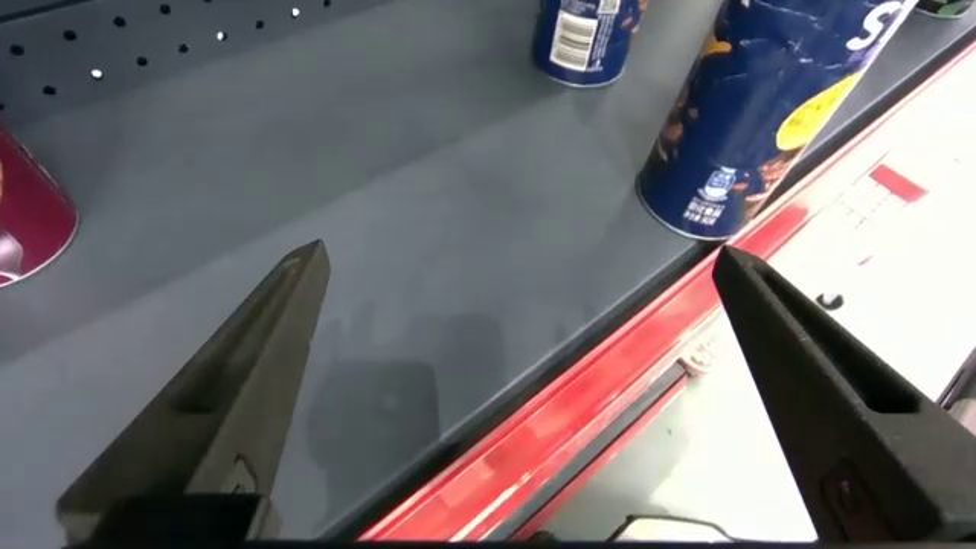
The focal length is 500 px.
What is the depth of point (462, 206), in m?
0.277
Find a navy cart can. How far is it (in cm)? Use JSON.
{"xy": [790, 51], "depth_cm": 18.9}
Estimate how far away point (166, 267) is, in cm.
24.3
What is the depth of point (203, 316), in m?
0.229
